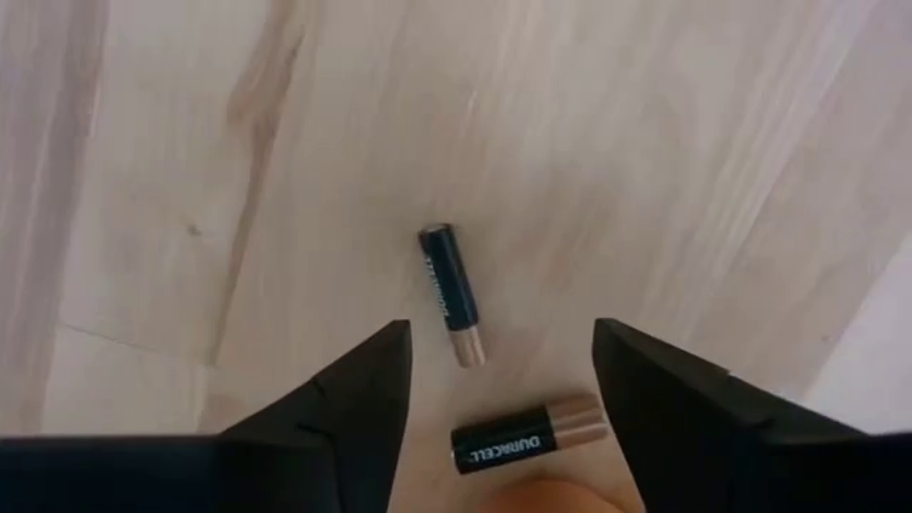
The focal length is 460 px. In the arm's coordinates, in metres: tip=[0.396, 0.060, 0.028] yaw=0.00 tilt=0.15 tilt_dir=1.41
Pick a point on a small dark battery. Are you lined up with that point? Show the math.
Small dark battery: pixel (435, 237)
Going straight down, the gripper lands at: (490, 296)
Error right in the image ≈ -0.016 m
Error up in the image ≈ 0.019 m
Image right, in the arm's axes = (cos(yaw), sin(yaw)) = (cos(0.00), sin(0.00)) = (1.000, 0.000)
Image up, in the arm's axes = (-sin(yaw), cos(yaw)) = (0.000, 1.000)
Move = error right * image right + error up * image up = -0.016 * (1.000, 0.000) + 0.019 * (0.000, 1.000) = (-0.016, 0.019) m
Target = tip + move = (0.396, 0.060) + (-0.016, 0.019) = (0.380, 0.079) m
Length of the move = sqrt((-0.016)^2 + 0.019^2) = 0.025 m
Lined up (within 0.02 m)? 0.025 >= 0.02, so no
